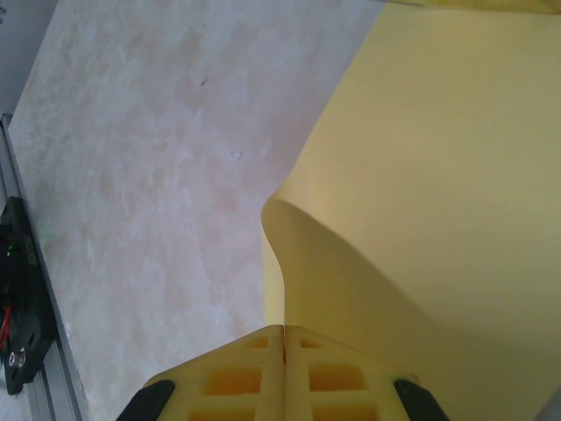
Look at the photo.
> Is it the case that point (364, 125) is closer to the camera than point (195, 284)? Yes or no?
yes
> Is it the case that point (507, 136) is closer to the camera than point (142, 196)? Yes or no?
yes
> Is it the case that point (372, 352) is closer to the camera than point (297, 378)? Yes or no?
no
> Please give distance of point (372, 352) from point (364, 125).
Approximately 7.5 centimetres.
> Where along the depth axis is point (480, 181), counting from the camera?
It's roughly 9.5 centimetres from the lens.
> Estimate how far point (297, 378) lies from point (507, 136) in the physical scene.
It's about 8.4 centimetres.
